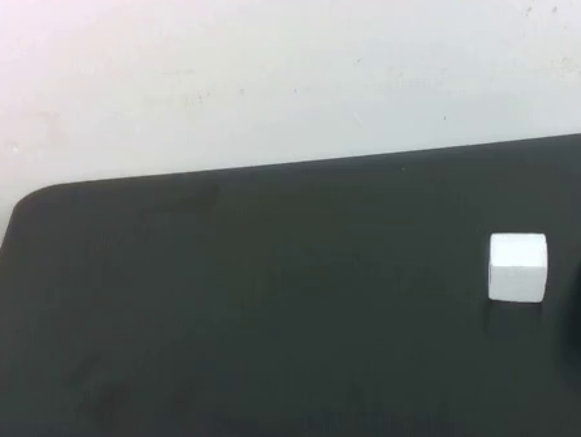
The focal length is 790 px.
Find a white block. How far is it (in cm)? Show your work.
Position in the image: (517, 274)
Endpoints: (517, 234), (517, 301)
Size in pixels = 301 − 234 = 67 px
Physical size ≈ 4.3 cm
Depth = focal length × physical size / size in pixels = 790 × 4.3 / 67 = 50.7 cm
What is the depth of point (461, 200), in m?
0.590
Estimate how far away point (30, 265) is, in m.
0.532
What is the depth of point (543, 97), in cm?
65.0
